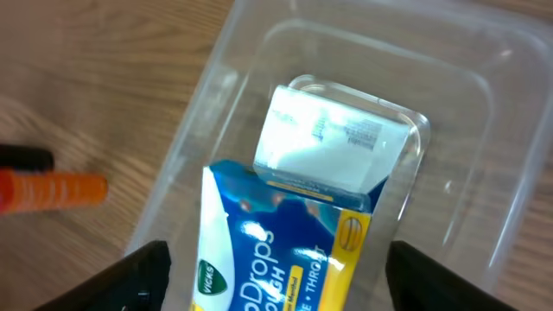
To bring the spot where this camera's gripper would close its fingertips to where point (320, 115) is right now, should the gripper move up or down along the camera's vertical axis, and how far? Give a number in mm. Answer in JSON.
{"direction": "up", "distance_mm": 58}

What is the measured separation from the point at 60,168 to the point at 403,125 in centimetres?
28.7

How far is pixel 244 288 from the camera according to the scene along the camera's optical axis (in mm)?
133

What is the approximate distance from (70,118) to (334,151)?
0.806ft

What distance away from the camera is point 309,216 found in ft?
0.421

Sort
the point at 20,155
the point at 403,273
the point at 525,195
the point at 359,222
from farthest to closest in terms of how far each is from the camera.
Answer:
1. the point at 20,155
2. the point at 525,195
3. the point at 359,222
4. the point at 403,273

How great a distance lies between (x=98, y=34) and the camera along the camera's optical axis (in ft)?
0.858

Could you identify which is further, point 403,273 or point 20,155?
point 20,155

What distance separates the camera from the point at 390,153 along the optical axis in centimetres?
15.5

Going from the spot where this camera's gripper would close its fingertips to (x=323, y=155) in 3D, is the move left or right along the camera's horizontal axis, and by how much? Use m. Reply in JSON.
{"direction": "right", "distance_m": 0.029}

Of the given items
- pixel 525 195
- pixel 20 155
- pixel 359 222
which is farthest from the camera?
pixel 20 155

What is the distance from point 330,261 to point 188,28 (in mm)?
219

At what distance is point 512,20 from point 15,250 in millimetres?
444

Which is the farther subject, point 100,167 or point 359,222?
point 100,167

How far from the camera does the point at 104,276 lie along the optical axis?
67mm

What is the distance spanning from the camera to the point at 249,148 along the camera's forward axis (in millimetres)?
220

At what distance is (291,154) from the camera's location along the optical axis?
0.548 feet

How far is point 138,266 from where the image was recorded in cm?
7.5

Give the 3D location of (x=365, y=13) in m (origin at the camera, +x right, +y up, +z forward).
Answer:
(0.069, 0.107, 0.212)

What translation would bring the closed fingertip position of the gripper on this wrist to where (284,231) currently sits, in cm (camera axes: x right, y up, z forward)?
(0.5, -0.1, 3.5)

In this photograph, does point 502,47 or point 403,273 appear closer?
point 403,273

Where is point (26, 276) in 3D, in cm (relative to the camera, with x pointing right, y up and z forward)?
(-22.3, -11.0, 25.0)

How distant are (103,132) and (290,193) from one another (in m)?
0.203

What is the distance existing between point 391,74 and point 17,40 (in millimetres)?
358

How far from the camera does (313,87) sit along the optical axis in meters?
0.214

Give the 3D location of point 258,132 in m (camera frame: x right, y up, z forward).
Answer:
(-0.012, 0.017, 0.219)

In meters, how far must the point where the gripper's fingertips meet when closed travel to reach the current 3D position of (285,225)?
0.035
